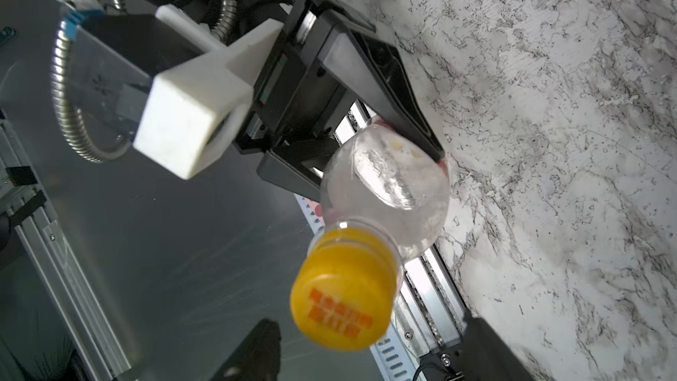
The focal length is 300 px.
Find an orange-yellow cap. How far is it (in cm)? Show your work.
Pixel: (343, 290)
Opposite edges: (301, 267), (391, 310)
Apparent size = sqrt((391 - 301)**2 + (310 - 267)**2) = 100 px
Actual size ~ 2.9 cm
Distance = focal length * actual size / apparent size = 300 * 2.9 / 100 = 8.7 cm
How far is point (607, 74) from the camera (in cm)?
31.8
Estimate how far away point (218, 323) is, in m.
0.427
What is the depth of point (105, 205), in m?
0.447
